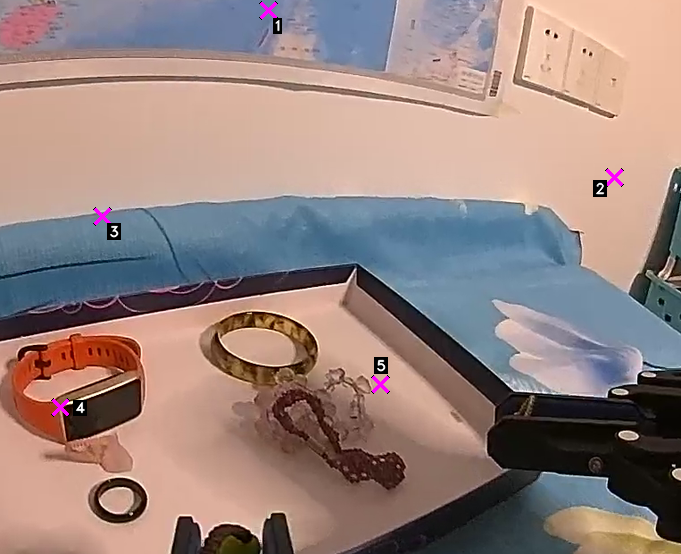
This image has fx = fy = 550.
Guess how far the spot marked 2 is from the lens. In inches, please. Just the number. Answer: 29.9
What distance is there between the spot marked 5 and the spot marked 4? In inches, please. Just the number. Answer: 7.0
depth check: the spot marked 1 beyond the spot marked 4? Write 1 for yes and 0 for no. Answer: 1
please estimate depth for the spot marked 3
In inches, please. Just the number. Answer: 13.5
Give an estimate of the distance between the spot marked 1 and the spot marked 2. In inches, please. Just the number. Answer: 24.1
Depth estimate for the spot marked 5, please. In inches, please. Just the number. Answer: 12.3
